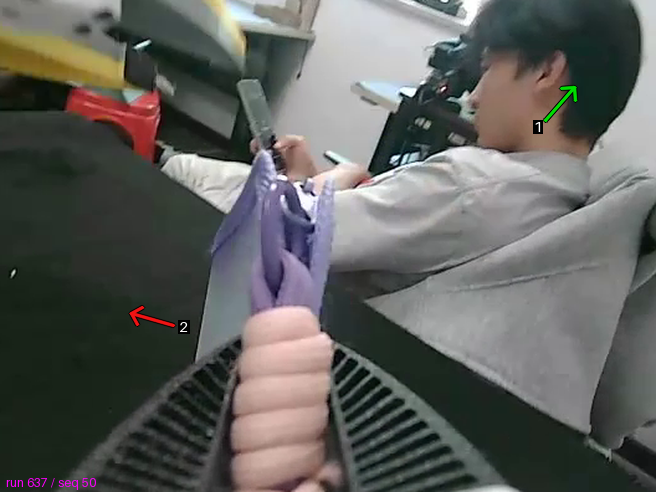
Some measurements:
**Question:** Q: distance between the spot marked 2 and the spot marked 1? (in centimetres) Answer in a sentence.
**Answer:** It comes to 55.3 centimeters.

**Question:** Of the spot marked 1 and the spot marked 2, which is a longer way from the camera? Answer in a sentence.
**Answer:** The spot marked 1 is the more distant one.

